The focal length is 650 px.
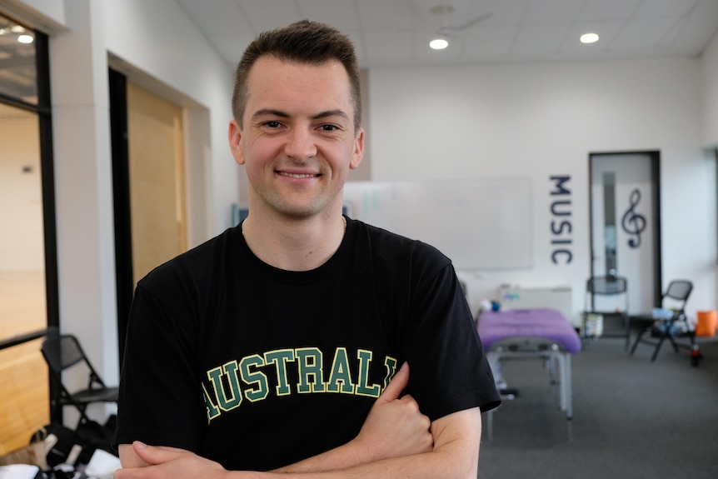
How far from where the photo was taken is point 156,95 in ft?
19.4

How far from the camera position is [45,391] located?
13.6 feet

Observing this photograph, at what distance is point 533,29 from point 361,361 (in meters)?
6.40

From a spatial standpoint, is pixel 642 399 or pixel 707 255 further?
pixel 707 255

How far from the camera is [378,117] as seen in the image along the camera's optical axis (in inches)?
319

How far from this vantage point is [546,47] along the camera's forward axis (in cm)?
744

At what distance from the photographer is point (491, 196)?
314 inches

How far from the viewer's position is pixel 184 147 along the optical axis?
6.79 metres

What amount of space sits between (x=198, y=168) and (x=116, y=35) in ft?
8.12

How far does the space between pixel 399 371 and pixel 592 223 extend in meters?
7.57

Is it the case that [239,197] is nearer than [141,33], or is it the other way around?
[141,33]

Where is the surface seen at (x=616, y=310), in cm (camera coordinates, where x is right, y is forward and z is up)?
(320, 808, -88)

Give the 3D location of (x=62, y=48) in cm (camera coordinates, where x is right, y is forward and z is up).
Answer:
(-186, 406, 119)

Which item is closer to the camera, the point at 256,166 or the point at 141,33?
the point at 256,166

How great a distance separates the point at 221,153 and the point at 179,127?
64 centimetres

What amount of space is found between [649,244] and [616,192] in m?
0.77

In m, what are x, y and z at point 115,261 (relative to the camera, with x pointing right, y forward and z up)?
(-1.93, 5.14, -0.18)

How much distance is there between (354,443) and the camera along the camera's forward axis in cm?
112

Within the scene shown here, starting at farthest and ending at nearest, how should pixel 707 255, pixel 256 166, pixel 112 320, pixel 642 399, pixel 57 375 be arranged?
pixel 707 255, pixel 642 399, pixel 112 320, pixel 57 375, pixel 256 166

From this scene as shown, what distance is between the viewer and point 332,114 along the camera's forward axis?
112 centimetres

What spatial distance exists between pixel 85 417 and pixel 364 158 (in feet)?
16.9

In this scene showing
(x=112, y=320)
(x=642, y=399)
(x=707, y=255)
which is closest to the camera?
(x=112, y=320)

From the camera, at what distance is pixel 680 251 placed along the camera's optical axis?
25.9 feet
